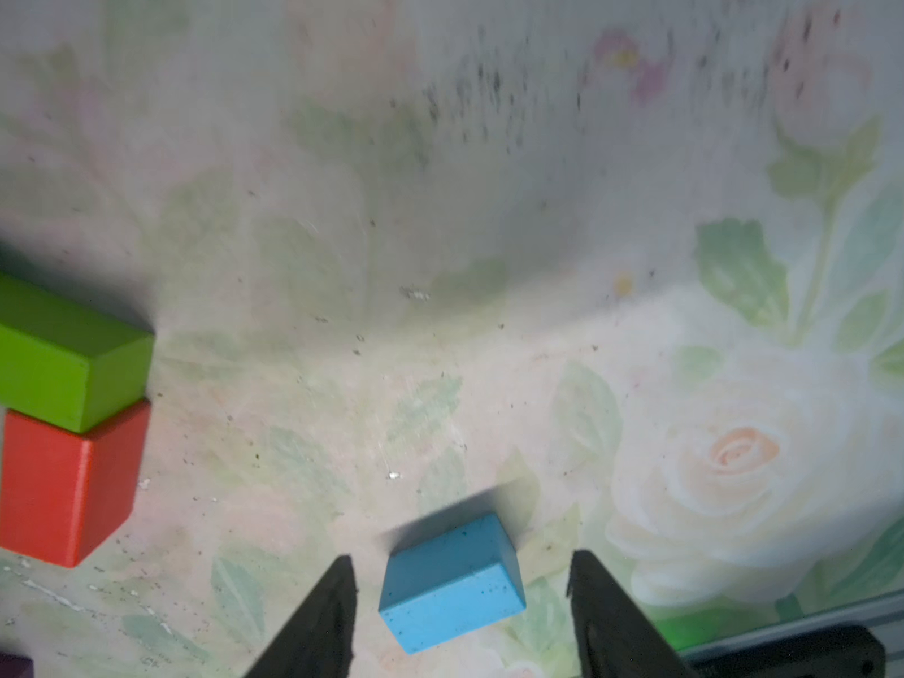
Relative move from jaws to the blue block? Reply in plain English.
It's 0.001 m left, 0.063 m down and 0.038 m forward.
